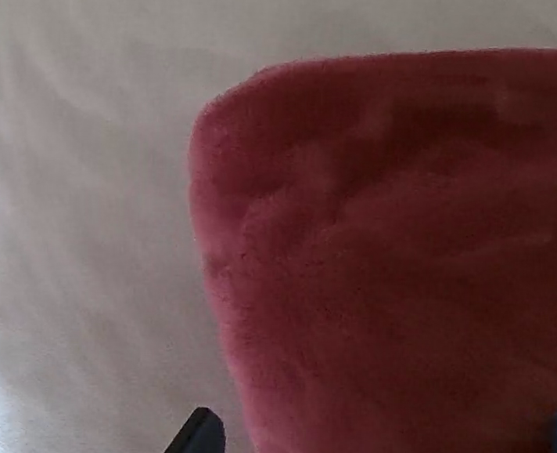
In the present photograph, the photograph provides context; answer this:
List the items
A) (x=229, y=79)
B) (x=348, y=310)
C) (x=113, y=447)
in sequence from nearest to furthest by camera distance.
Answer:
(x=348, y=310)
(x=113, y=447)
(x=229, y=79)

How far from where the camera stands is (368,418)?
116mm

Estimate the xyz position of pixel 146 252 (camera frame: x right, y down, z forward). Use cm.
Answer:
(-6.0, 1.1, 21.2)

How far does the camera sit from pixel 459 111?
14.1 cm

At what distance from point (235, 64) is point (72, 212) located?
11.2cm

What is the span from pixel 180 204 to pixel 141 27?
0.414 ft

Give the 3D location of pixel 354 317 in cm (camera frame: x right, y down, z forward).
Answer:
(2.0, 2.4, 12.6)

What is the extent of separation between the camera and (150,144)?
23.6 cm

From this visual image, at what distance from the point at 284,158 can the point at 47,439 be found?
0.164 metres

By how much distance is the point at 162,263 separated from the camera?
208 mm

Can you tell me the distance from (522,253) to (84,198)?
0.651 ft

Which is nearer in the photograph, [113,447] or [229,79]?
[113,447]

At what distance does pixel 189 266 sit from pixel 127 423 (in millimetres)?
71

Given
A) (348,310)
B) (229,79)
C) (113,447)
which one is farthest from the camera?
(229,79)

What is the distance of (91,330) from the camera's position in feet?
0.665

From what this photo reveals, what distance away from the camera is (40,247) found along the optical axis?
225mm

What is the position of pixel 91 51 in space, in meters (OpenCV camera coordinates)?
(-0.117, -0.106, 0.264)

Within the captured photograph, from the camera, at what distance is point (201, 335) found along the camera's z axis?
19.1 centimetres

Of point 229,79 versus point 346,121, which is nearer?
point 346,121

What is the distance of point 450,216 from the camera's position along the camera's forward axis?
0.131 m

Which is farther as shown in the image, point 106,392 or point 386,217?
point 106,392

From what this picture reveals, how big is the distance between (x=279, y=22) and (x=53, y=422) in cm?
23.2

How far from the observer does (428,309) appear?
12.4cm
